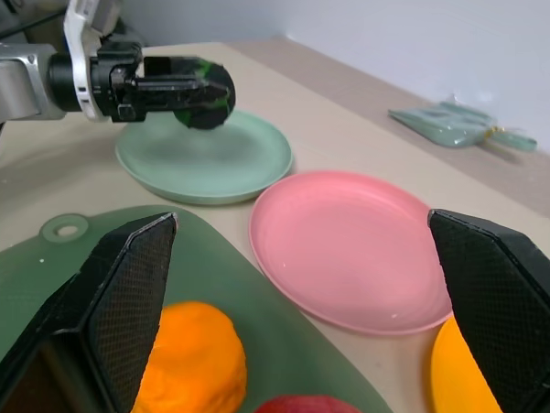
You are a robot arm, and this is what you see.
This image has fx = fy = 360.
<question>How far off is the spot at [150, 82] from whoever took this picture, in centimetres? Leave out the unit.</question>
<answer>28.2</answer>
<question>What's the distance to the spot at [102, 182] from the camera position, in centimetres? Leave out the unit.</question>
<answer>35.6</answer>
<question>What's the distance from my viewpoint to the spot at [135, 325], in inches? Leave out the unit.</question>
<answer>2.9</answer>
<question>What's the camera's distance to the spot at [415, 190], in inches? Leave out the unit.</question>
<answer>17.0</answer>
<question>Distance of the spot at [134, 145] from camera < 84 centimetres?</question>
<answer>Yes.</answer>
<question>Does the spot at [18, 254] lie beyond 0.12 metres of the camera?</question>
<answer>Yes.</answer>
